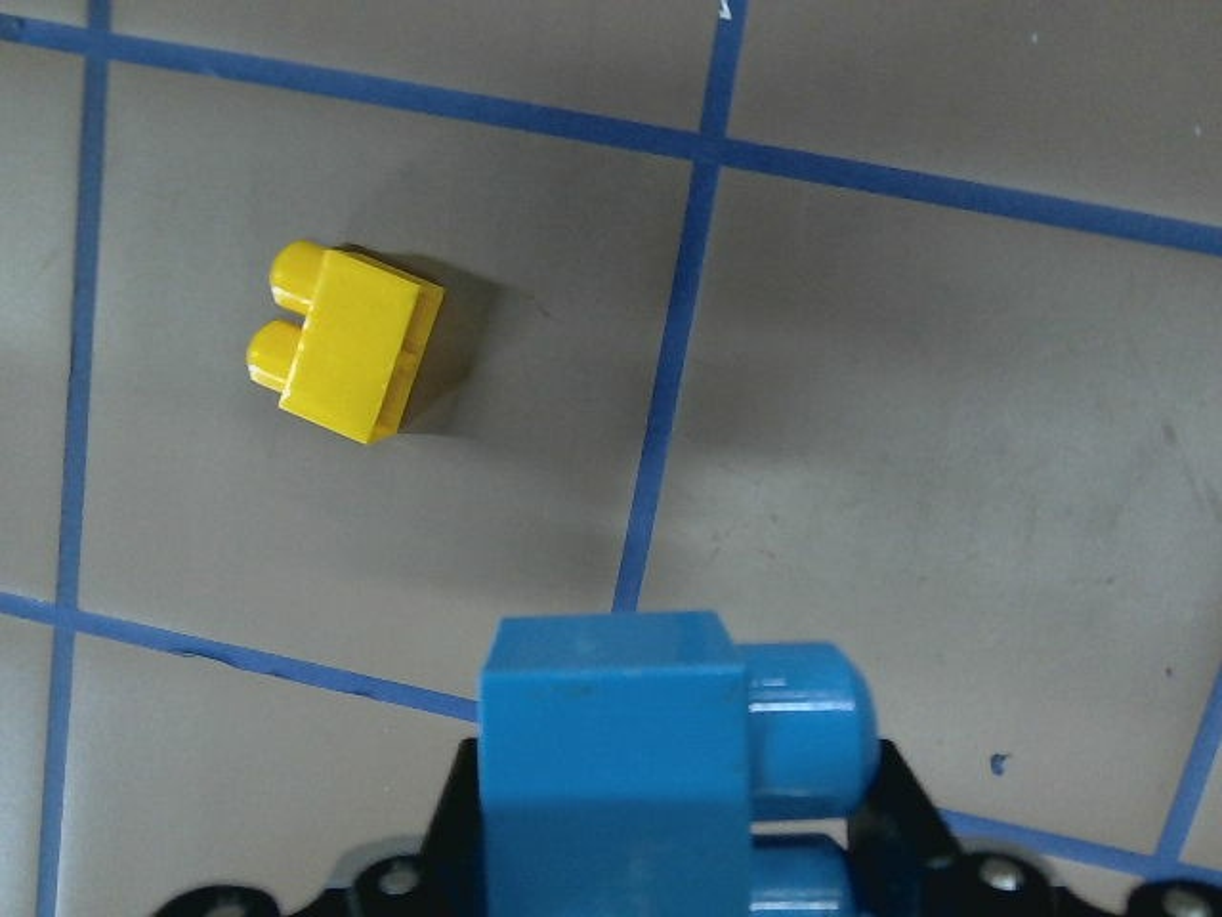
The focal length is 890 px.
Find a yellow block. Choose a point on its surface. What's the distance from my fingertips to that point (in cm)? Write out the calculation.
Where the fingertips would meet: at (684, 779), depth ≈ 16.0 cm
Yellow block: at (340, 371), depth ≈ 32.4 cm
Forward = object depth − fingertip depth = 32.4 − 16.0 = 16.4 cm
Right of the fingertips ≈ -11.3 cm
Down from the fingertips ≈ -9.1 cm
Straight-line distance = √(forward² + right² + down²) = √(16.4² + (-11.3)² + (-9.1)²) = 21.9 cm
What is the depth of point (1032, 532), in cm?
34.2
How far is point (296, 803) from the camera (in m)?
0.39
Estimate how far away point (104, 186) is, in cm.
35.3
